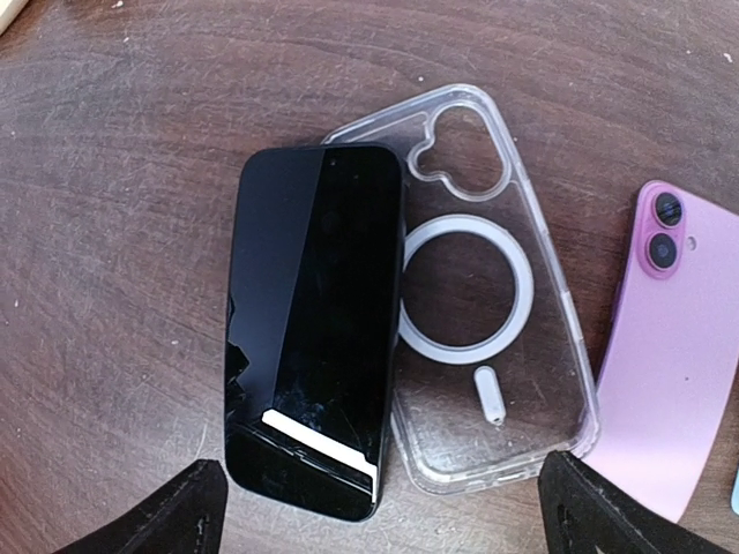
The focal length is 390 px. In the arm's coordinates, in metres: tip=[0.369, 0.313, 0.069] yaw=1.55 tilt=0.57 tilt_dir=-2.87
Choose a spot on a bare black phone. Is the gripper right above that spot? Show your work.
Bare black phone: at (312, 335)
Spot straight below the gripper: (406, 431)
Offset right in the image ≈ -0.032 m
Offset up in the image ≈ 0.038 m
Image right, in the arm's axes = (cos(yaw), sin(yaw)) = (cos(1.55), sin(1.55)) = (0.021, 1.000)
Image up, in the arm's axes = (-sin(yaw), cos(yaw)) = (-1.000, 0.021)
Move = offset right * image right + offset up * image up = -0.032 * (0.021, 1.000) + 0.038 * (-1.000, 0.021) = (-0.039, -0.031) m
Target = tip + move = (0.369, 0.313) + (-0.039, -0.031) = (0.330, 0.282) m
Distance to move = sqrt((-0.039)^2 + (-0.031)^2) = 0.050 m
Lined up (within 0.02 m)? 0.050 >= 0.02, so no
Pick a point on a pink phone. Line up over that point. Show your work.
Pink phone: at (681, 358)
Spot straight below the gripper: (406, 431)
Offset right in the image ≈ 0.116 m
Offset up in the image ≈ 0.021 m
Image right, in the arm's axes = (cos(yaw), sin(yaw)) = (cos(1.55), sin(1.55)) = (0.021, 1.000)
Image up, in the arm's axes = (-sin(yaw), cos(yaw)) = (-1.000, 0.021)
Move = offset right * image right + offset up * image up = 0.116 * (0.021, 1.000) + 0.021 * (-1.000, 0.021) = (-0.019, 0.116) m
Target = tip + move = (0.369, 0.313) + (-0.019, 0.116) = (0.350, 0.429) m
Distance to move = sqrt((-0.019)^2 + 0.116^2) = 0.118 m
Lined up before the move (within 0.02 m)? 0.118 >= 0.02, so no
